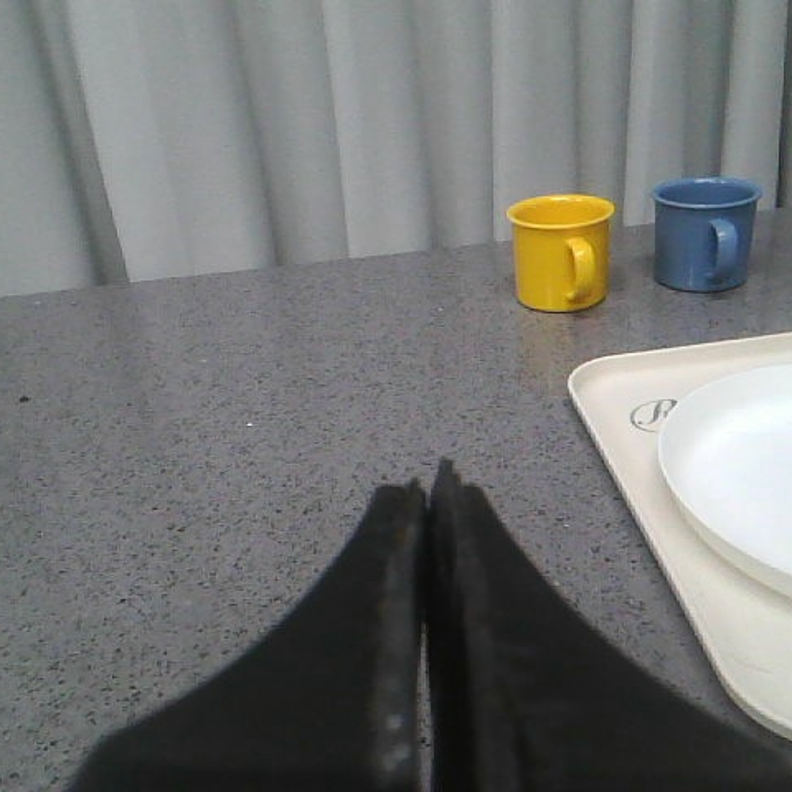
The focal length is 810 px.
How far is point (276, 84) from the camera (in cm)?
67.6
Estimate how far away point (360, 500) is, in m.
0.401
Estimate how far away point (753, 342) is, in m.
0.492
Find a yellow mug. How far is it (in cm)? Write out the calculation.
Position in the image: (560, 238)
Endpoints: (513, 253), (608, 253)
Apparent size = 608 - 513 = 95 px
Physical size: about 6.6 cm
Distance from the camera = focal length * physical size / apparent size = 810 * 6.6 / 95 = 56.3 cm
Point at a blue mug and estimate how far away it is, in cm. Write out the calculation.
Position in the image: (703, 215)
Endpoints: (655, 234), (751, 234)
Apparent size = 751 - 655 = 96 px
Physical size: about 6.6 cm
Distance from the camera = focal length * physical size / apparent size = 810 * 6.6 / 96 = 55.7 cm
